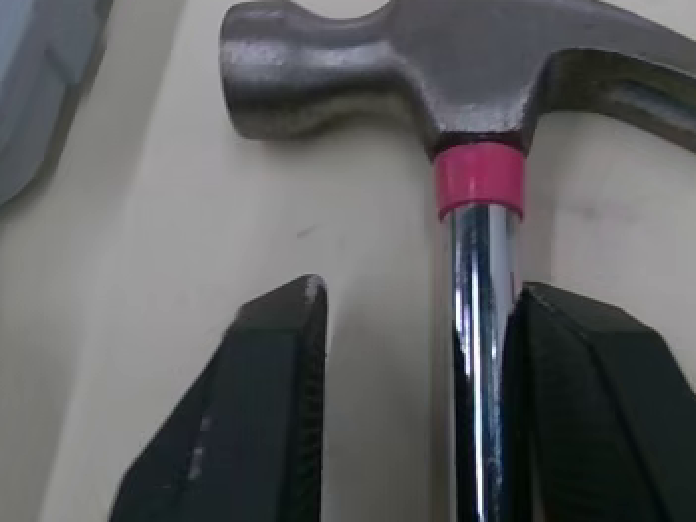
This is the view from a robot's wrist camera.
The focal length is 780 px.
| estimated depth of the spot at pixel x=457, y=74 | 10.7 cm |
| lens-to-spot at pixel x=342, y=352 distance | 10.6 cm |
| 3D distance between the hammer at x=490, y=80 and the spot at pixel x=342, y=352 | 4.2 cm |
| the hammer at x=490, y=80 camera distance | 10.6 cm |
| estimated 3D distance, the spot at pixel x=133, y=133 to the spot at pixel x=131, y=70 | 1.2 cm |
| the spot at pixel x=131, y=70 distance to camera | 12.5 cm |
| distance camera to the spot at pixel x=179, y=257 | 11.3 cm |
| estimated depth of the spot at pixel x=133, y=133 | 12.1 cm |
